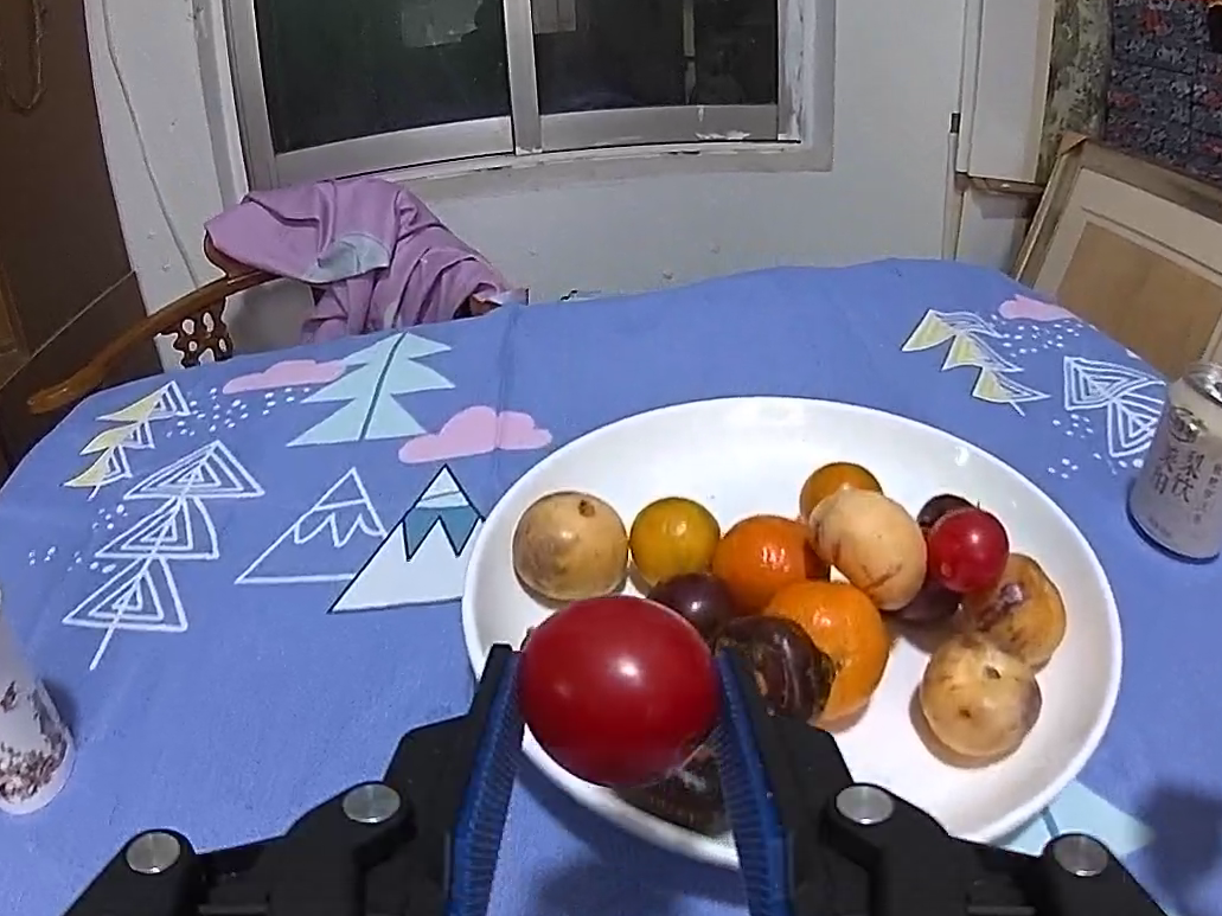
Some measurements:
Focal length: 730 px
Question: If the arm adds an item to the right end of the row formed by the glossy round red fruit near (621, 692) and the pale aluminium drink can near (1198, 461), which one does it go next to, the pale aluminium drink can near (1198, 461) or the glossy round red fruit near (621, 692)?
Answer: the pale aluminium drink can

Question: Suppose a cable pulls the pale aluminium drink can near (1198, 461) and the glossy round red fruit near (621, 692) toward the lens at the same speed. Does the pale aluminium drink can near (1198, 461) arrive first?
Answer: no

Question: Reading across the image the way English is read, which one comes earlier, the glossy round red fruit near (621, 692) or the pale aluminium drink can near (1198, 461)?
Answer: the glossy round red fruit

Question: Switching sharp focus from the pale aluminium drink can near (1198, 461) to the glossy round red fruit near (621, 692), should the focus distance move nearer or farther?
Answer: nearer

